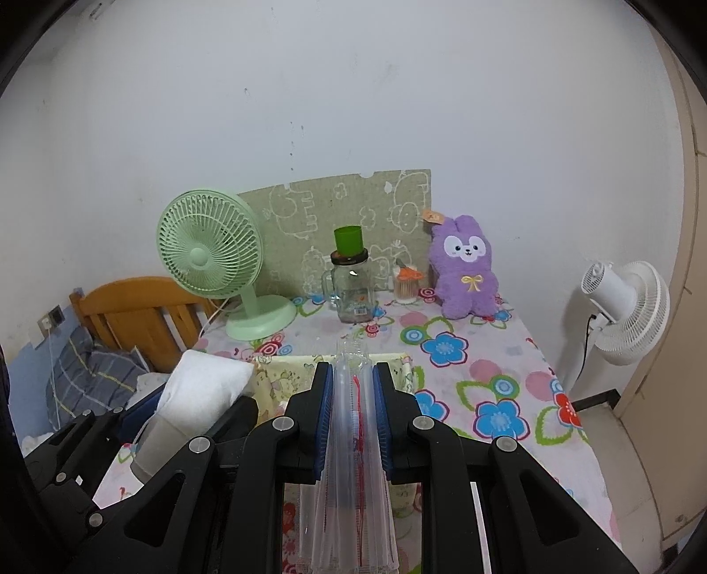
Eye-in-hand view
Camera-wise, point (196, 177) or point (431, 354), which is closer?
Point (431, 354).
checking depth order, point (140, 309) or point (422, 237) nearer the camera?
Point (422, 237) is nearer.
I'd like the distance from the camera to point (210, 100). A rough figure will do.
That's 18 inches.
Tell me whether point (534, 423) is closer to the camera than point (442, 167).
yep
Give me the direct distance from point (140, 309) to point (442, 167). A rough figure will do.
Just about 40 inches.
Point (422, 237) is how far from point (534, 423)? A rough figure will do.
Estimated: 18 inches.
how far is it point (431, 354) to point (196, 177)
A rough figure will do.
I get 27 inches.
